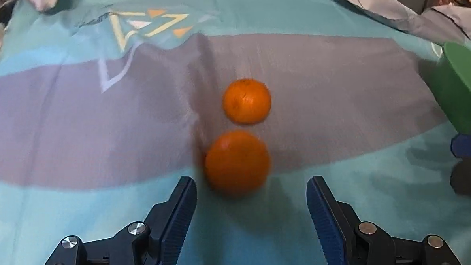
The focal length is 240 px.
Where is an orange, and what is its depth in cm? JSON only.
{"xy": [237, 163], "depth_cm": 15.2}
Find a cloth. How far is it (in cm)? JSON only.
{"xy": [119, 58], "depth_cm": 25.2}
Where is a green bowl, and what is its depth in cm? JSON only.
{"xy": [461, 80], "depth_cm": 20.3}
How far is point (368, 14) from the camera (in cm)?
43.5
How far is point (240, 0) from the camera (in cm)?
39.4
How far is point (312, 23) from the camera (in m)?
0.371
